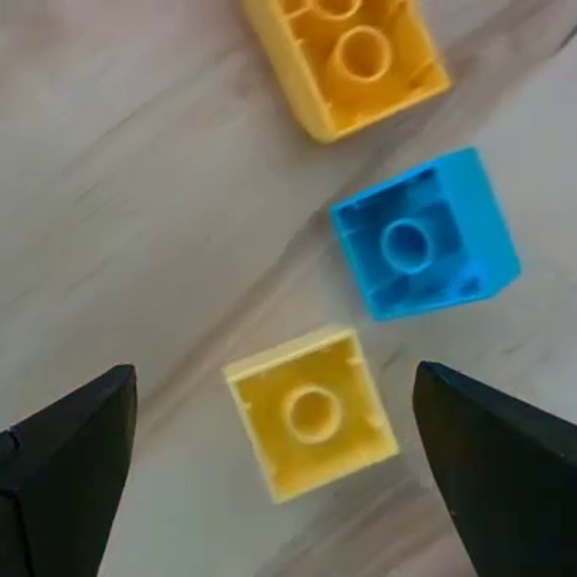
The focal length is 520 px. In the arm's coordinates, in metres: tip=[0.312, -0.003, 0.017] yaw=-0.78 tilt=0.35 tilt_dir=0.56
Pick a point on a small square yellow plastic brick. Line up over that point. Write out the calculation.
Small square yellow plastic brick: at (318, 427)
Where the gripper would land: (270, 374)
Offset right in the picture ≈ 0.011 m
Offset up in the picture ≈ -0.013 m
Picture right, in the arm's axes = (cos(yaw), sin(yaw)) = (cos(-0.78), sin(-0.78)) = (0.711, -0.703)
Picture up, in the arm's axes = (-sin(yaw), cos(yaw)) = (0.703, 0.711)
Move = offset right × picture right + offset up × picture up = 0.011 × (0.711, -0.703) + (-0.013) × (0.703, 0.711) = (-0.001, -0.017) m
Target = tip + move = (0.312, -0.003) + (-0.001, -0.017) = (0.311, -0.020) m
Distance to move = √((-0.001)² + (-0.017)²) = 0.017 m
Lined up before the move (within 0.02 m)? 0.017 < 0.02, so yes
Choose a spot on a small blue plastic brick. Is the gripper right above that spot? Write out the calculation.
Small blue plastic brick: at (422, 231)
Where the gripper would land: (270, 374)
Offset right in the picture ≈ 0.033 m
Offset up in the picture ≈ 0.033 m
Picture right, in the arm's axes = (cos(yaw), sin(yaw)) = (cos(-0.78), sin(-0.78)) = (0.711, -0.703)
Picture up, in the arm's axes = (-sin(yaw), cos(yaw)) = (0.703, 0.711)
Move = offset right × picture right + offset up × picture up = 0.033 × (0.711, -0.703) + 0.033 × (0.703, 0.711) = (0.047, 0.000) m
Target = tip + move = (0.312, -0.003) + (0.047, 0.000) = (0.359, -0.003) m
Distance to move = √(0.047² + 0.000²) = 0.047 m
Lined up (within 0.02 m)? 0.047 ≥ 0.02, so no
